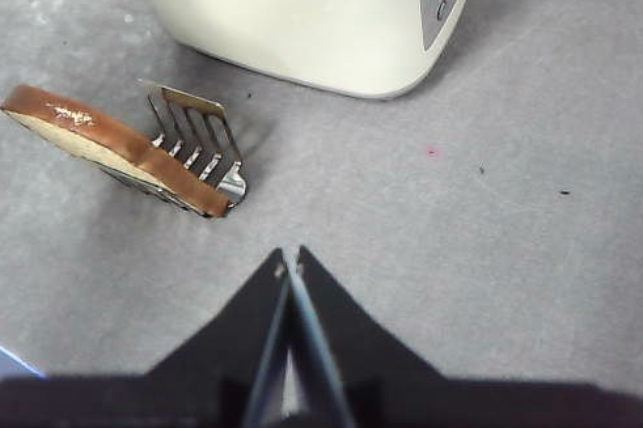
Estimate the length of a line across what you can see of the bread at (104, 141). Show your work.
Actual span ≈ 16.9 cm
Edges: (8, 96), (229, 200)
Span in the image = √((229 - 8)² + (200 - 96)²) = 244 px
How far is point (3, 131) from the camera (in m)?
0.554
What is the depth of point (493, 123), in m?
0.433
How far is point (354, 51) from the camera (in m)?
0.407
